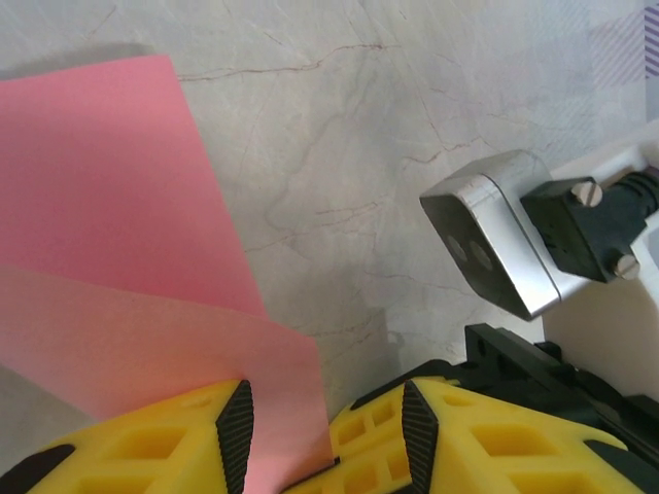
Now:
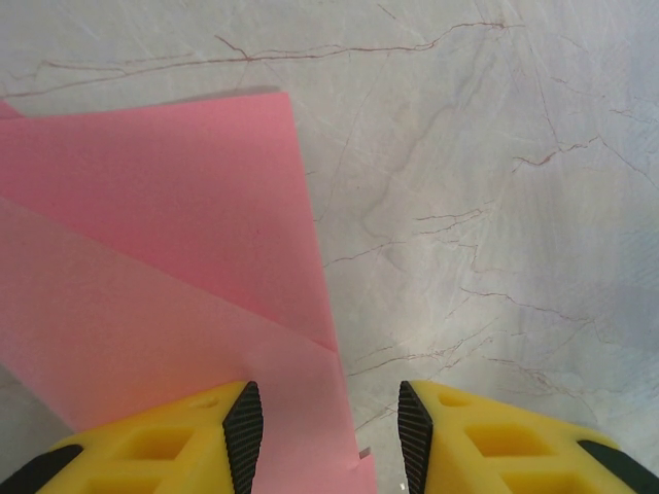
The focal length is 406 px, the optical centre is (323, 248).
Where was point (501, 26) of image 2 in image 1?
[380, 47]
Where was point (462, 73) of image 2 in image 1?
[348, 87]
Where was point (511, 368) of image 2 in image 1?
[420, 340]
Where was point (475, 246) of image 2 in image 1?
[374, 234]
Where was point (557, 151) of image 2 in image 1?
[443, 150]
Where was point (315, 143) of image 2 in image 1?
[216, 151]
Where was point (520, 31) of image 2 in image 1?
[397, 51]
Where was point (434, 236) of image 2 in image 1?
[334, 227]
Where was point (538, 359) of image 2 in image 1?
[444, 331]
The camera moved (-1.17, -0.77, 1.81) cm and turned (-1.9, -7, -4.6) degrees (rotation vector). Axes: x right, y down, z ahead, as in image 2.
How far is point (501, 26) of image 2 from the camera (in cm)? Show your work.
In image 1: (380, 47)
Lens distortion: small
With the camera's turn undone = (380, 47) rotated by (1.9, 7, 4.6) degrees = (451, 32)
Parallax in x = 451 - 501 = -50 px
Pixels from centre = 451 - 323 = 128 px
Depth = (focal length * move right - pixels from centre * move ahead) / parallax = (406 * (-1.17) - 128 * 1.81) / (-50) = (-475.02 - 231.68) / (-50) = -706.7 / (-50) = 14.1 cm
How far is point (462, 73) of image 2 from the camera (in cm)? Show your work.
In image 1: (348, 87)
Lens distortion: small
With the camera's turn undone = (348, 87) rotated by (1.9, 7, 4.6) degrees = (413, 73)
Parallax in x = 413 - 462 = -49 px
Pixels from centre = 413 - 323 = 90 px
Depth = (focal length * move right - pixels from centre * move ahead) / parallax = (406 * (-1.17) - 90 * 1.81) / (-49) = (-475.02 - 162.9) / (-49) = -637.92 / (-49) = 13.0 cm
